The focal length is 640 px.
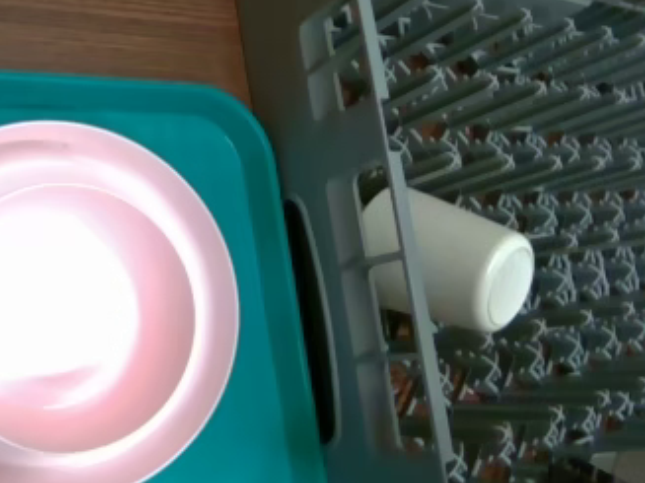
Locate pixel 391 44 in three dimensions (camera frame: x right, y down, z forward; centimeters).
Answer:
(4.7, -13.9, 46.4)

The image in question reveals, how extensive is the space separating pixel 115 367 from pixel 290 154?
0.163 metres

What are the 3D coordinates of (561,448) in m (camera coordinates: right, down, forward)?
(0.186, 0.164, 0.531)

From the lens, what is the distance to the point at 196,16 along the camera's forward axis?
402 mm

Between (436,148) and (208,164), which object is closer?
(208,164)

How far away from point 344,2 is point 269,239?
141mm

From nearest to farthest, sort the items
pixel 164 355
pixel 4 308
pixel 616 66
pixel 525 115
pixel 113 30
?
pixel 4 308 < pixel 164 355 < pixel 113 30 < pixel 525 115 < pixel 616 66

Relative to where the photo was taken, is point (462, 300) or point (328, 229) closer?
point (462, 300)

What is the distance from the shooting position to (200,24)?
1.320 ft

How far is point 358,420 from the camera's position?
366 mm

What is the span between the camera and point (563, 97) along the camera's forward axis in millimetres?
546

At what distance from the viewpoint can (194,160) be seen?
37.7cm

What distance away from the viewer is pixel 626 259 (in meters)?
0.612

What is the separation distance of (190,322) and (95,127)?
4.73 inches

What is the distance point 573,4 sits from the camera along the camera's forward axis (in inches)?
22.11

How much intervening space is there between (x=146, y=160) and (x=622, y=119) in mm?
446

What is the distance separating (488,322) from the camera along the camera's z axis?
0.348m

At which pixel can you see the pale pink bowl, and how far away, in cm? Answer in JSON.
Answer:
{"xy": [38, 302], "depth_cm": 29.9}
